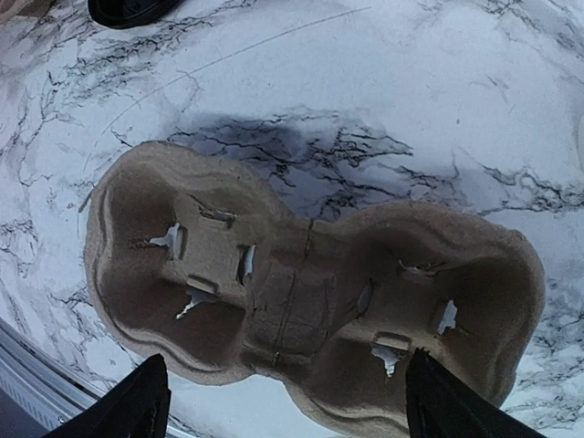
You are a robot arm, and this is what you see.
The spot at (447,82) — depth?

Looks like 6 in.

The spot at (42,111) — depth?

Looks like 8 in.

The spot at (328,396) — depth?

Looks like 5 in.

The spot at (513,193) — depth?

Looks like 5 in.

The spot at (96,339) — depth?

Looks like 8 in.

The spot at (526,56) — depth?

Looks like 5 in.

